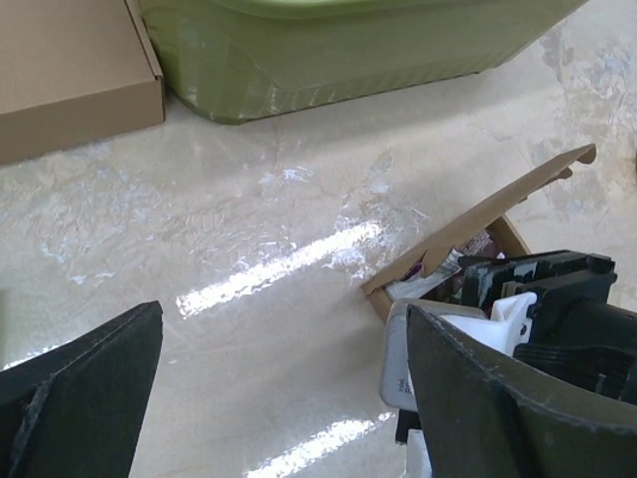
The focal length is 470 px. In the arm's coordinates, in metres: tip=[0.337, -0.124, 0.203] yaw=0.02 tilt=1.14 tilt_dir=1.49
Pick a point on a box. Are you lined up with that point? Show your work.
Box: pixel (39, 64)
Where the gripper would land if lowered vertically: (229, 346)
Gap right in the picture ≈ -0.128 m
Gap up in the picture ≈ 0.158 m
Picture right, in the arm's axes = (cos(yaw), sin(yaw)) = (cos(0.02), sin(0.02)) = (1.000, 0.020)
Picture up, in the arm's axes = (-sin(yaw), cos(yaw)) = (-0.020, 1.000)
Move = gap right × picture right + gap up × picture up = -0.128 × (1.000, 0.020) + 0.158 × (-0.020, 1.000) = (-0.131, 0.155) m
New position = tip + move = (0.337, -0.124) + (-0.131, 0.155) = (0.206, 0.031) m
Distance to move = √((-0.131)² + 0.155²) = 0.203 m
Lined up (within 0.02 m)? 0.203 ≥ 0.02, so no
